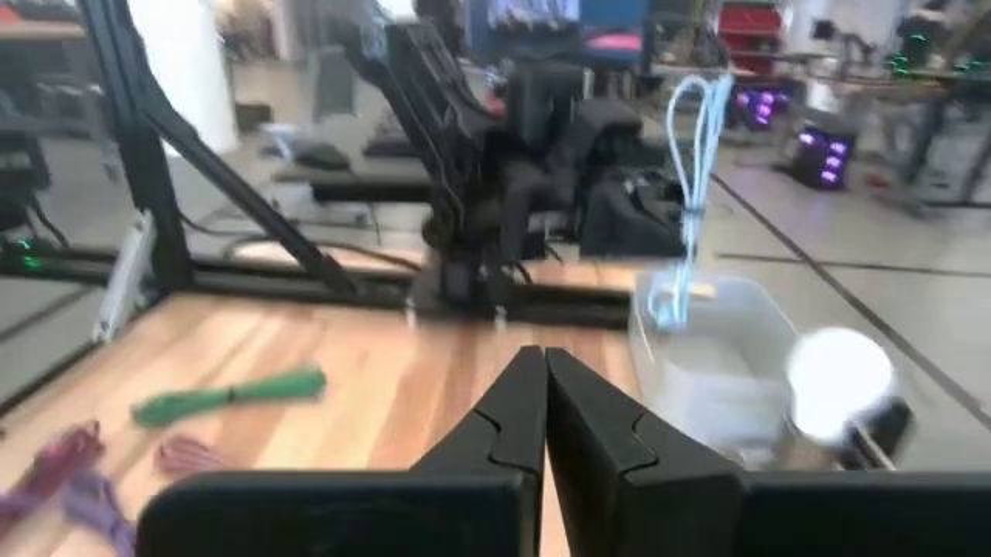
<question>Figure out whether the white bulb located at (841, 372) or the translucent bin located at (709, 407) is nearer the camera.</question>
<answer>The white bulb.</answer>
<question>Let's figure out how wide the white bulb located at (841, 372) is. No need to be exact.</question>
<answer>7 cm.</answer>
